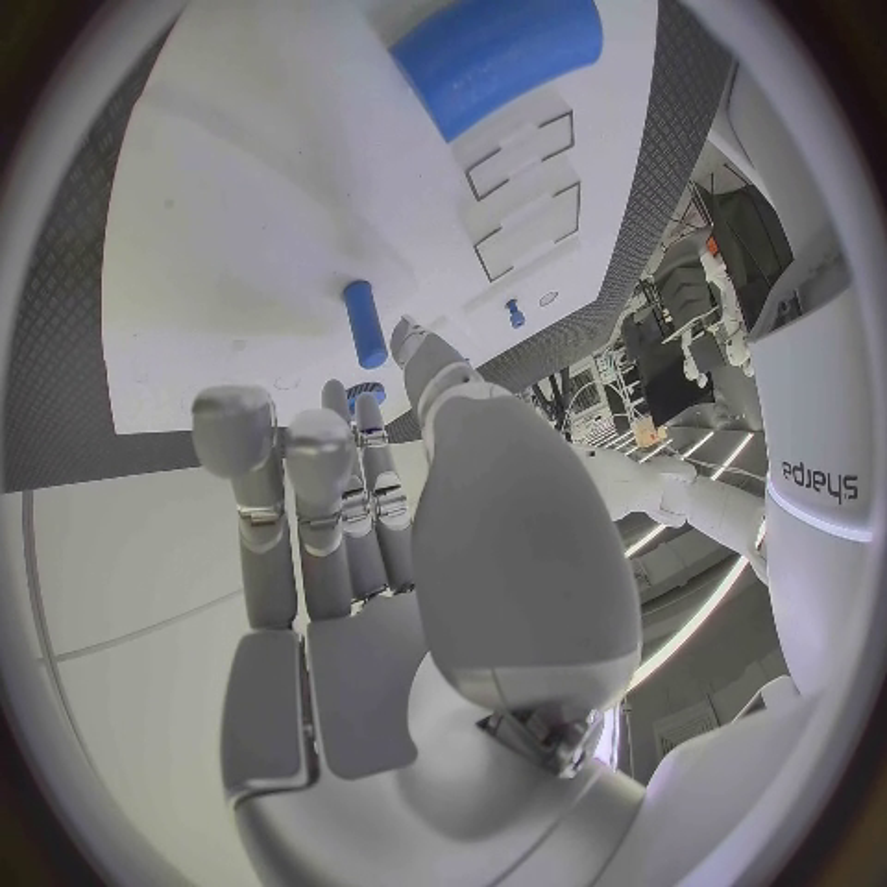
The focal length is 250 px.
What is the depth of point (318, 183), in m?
0.08
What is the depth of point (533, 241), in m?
0.15
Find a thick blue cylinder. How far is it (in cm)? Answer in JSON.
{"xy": [370, 346], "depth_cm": 12.6}
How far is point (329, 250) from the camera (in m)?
0.11
